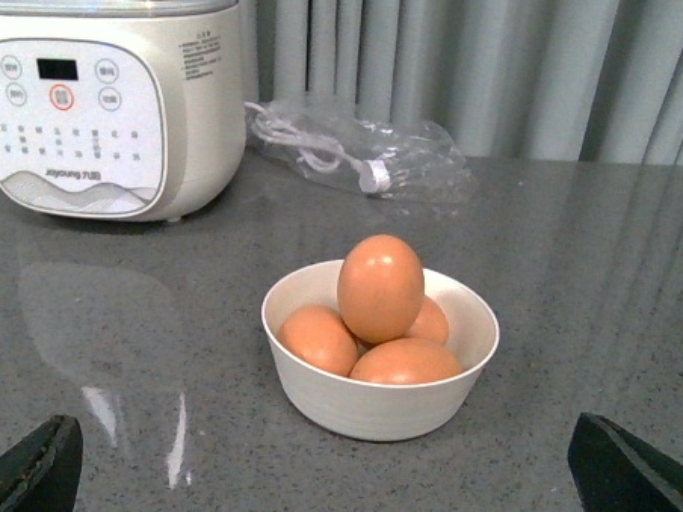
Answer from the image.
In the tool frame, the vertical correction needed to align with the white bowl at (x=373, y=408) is 10.9 centimetres down.
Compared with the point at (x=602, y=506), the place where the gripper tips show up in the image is higher.
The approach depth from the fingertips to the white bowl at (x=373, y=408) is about 13.3 centimetres.
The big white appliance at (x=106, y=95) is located 38.3 centimetres from the end effector's fingertips.
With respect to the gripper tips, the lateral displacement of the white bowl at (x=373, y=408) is 4.0 centimetres to the right.
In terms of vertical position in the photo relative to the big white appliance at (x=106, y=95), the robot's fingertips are further down.
